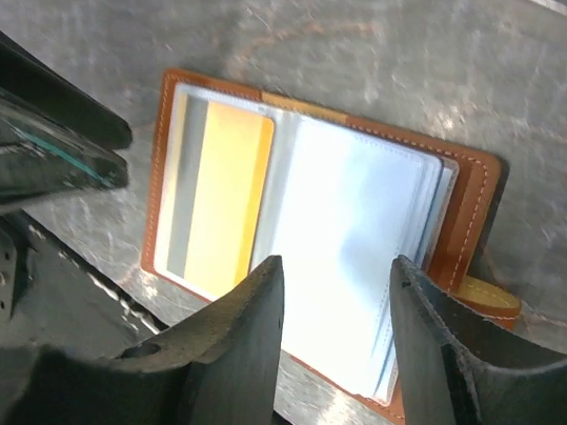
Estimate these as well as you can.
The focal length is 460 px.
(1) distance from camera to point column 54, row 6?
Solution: 28 centimeters.
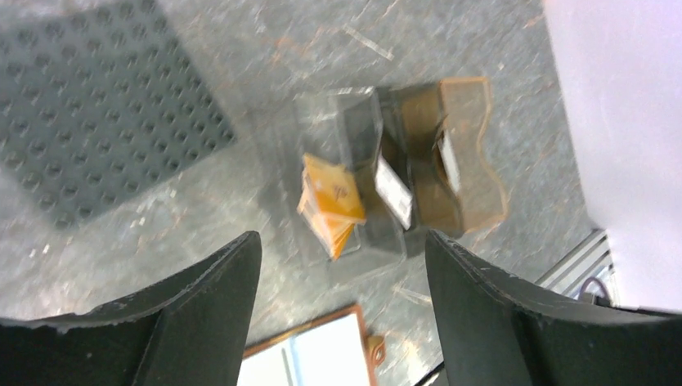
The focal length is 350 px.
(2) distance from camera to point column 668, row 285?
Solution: 59 centimeters.
